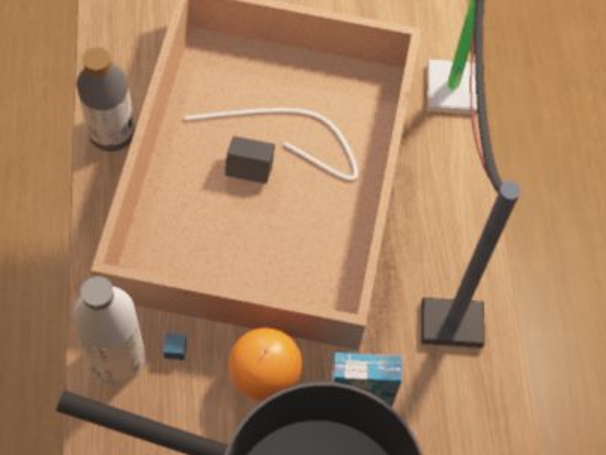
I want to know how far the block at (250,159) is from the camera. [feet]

Roughly 4.3 feet from the viewpoint.

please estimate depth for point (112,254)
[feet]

That's 4.1 feet.

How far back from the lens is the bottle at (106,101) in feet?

That's 4.1 feet.

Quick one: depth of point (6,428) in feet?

6.1 feet from the camera.

